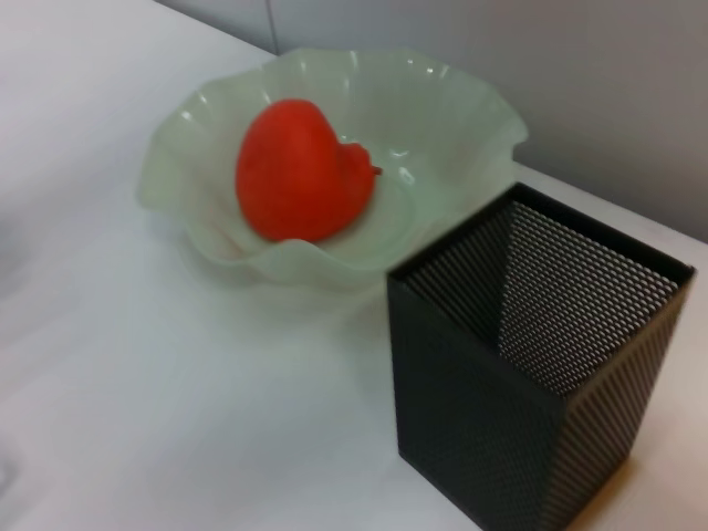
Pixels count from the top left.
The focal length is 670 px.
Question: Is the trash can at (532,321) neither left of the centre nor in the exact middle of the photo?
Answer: Yes.

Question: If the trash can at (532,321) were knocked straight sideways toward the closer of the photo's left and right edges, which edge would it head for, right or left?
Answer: Right.

